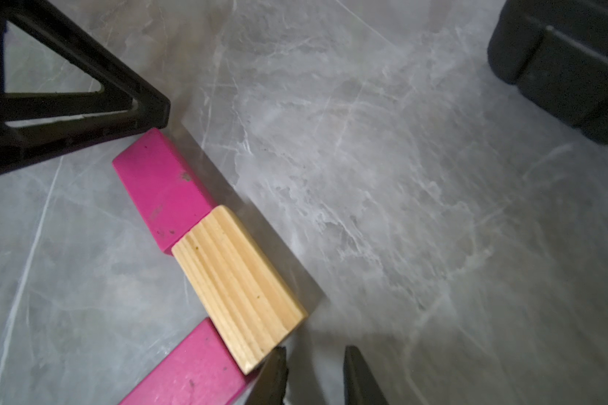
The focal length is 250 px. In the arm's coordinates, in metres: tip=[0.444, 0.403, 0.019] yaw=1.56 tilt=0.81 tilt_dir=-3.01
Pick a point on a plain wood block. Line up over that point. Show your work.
Plain wood block: pixel (238, 286)
Going straight down, the gripper lands at: (317, 358)
Offset right in the image ~ -0.030 m
Offset up in the image ~ 0.026 m
Image right, in the arm's axes = (cos(yaw), sin(yaw)) = (cos(1.56), sin(1.56)) = (0.011, 1.000)
Image up, in the arm's axes = (-sin(yaw), cos(yaw)) = (-1.000, 0.011)
Move = offset right * image right + offset up * image up = -0.030 * (0.011, 1.000) + 0.026 * (-1.000, 0.011) = (-0.026, -0.030) m
New position = tip + move = (0.444, 0.403) + (-0.026, -0.030) = (0.418, 0.373) m
Distance to move = sqrt((-0.026)**2 + (-0.030)**2) = 0.040 m
Lined up already (within 0.02 m)? 0.040 >= 0.02, so no
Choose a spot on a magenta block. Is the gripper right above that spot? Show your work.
Magenta block: pixel (176, 384)
Going straight down, the gripper lands at: (317, 358)
Offset right in the image ~ -0.051 m
Offset up in the image ~ -0.009 m
Image right, in the arm's axes = (cos(yaw), sin(yaw)) = (cos(1.56), sin(1.56)) = (0.011, 1.000)
Image up, in the arm's axes = (-sin(yaw), cos(yaw)) = (-1.000, 0.011)
Move = offset right * image right + offset up * image up = -0.051 * (0.011, 1.000) + (-0.009) * (-1.000, 0.011) = (0.008, -0.051) m
New position = tip + move = (0.444, 0.403) + (0.008, -0.051) = (0.452, 0.352) m
Distance to move = sqrt(0.008**2 + (-0.051)**2) = 0.052 m
Lined up (within 0.02 m)? 0.052 >= 0.02, so no
